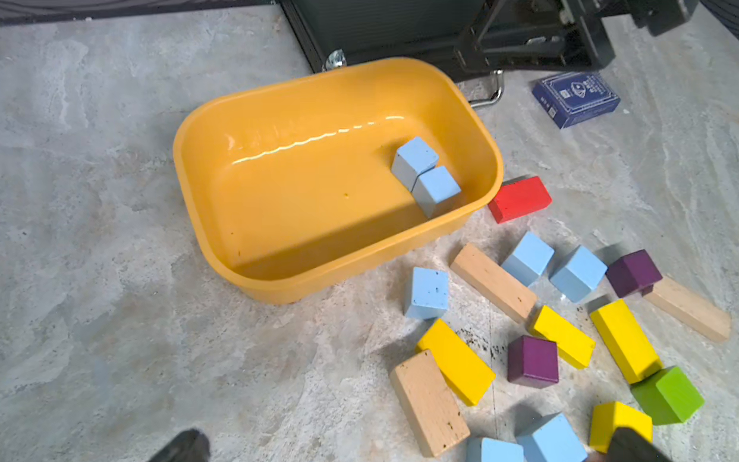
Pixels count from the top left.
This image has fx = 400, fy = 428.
### whether the point at (83, 245) is farther from the viewer than the point at (71, 90)
No.

### How far would I have to move to get from the point at (617, 224) to the point at (546, 308) in a straight line? A rough figure will do.
141 mm.

### Compute the norm of the vector from the point at (309, 277) to the point at (468, 264). A rough figure will do.
146 mm.

### Can you tell how far the point at (468, 264) is from the camera? A rough figure will do.
344 mm.

### How far back from the lens is the point at (506, 339)? A rough figure will do.
332 mm.

### Give the depth of the point at (617, 224) relative to the camera. A rough figure will do.
395 mm.

### how much further back is the point at (546, 308) compared to the point at (309, 277)
A rough figure will do.
64 mm.

### Kindly provide the distance between the point at (83, 245) and the point at (506, 339). A rough figure will do.
346 mm.

